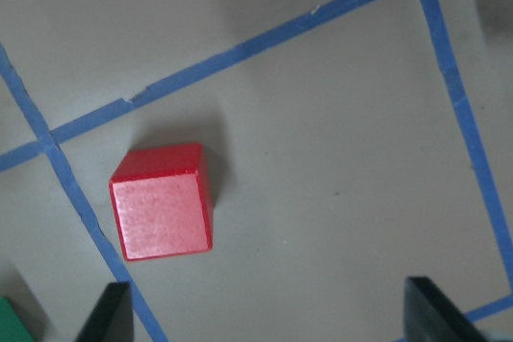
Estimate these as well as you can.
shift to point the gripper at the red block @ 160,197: 2.0 in to the left, then 0.5 in up
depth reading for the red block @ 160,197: 9.3 in
